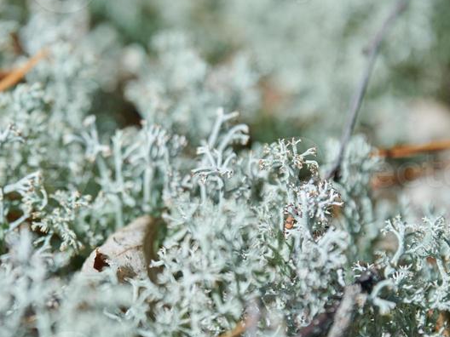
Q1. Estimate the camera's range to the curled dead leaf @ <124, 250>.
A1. 16.8 cm.

